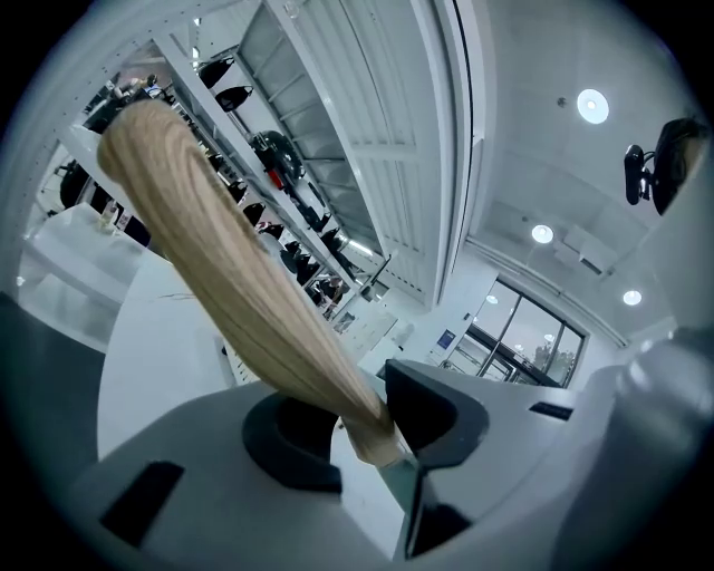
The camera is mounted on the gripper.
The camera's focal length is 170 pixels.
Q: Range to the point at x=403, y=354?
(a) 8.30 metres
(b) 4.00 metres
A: (b)
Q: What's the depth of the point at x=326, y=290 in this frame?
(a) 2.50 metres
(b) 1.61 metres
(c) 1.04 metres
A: (a)
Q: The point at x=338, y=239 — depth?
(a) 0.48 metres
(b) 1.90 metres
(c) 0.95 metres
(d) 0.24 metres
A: (b)
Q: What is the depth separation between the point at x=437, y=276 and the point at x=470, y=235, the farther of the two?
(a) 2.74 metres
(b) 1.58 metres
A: (b)
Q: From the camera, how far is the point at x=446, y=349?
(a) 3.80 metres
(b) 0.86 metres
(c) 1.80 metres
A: (a)
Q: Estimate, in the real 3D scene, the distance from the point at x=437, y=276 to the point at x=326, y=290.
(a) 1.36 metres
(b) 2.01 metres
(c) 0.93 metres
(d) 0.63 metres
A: (b)
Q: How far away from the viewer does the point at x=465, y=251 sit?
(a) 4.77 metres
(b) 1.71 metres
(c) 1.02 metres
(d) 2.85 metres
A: (a)
